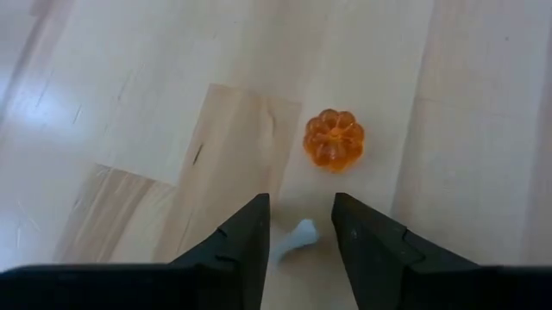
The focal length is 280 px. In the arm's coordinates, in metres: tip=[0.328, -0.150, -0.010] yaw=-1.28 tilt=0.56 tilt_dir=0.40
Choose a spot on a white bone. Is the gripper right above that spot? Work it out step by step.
White bone: at (296, 241)
Spot straight below the gripper: (304, 206)
Gap right in the picture ≈ -0.004 m
Gap up in the picture ≈ -0.013 m
Picture right, in the arm's axes = (cos(yaw), sin(yaw)) = (cos(-1.28), sin(-1.28)) = (0.287, -0.958)
Picture up, in the arm's axes = (-sin(yaw), cos(yaw)) = (0.958, 0.287)
Move = gap right * picture right + gap up * picture up = -0.004 * (0.287, -0.958) + (-0.013) * (0.958, 0.287) = (-0.014, 0.000) m
Target = tip + move = (0.328, -0.150) + (-0.014, 0.000) = (0.314, -0.150) m
Length of the move = sqrt((-0.014)^2 + 0.000^2) = 0.014 m
Lined up (within 0.02 m)? 0.014 < 0.02, so yes
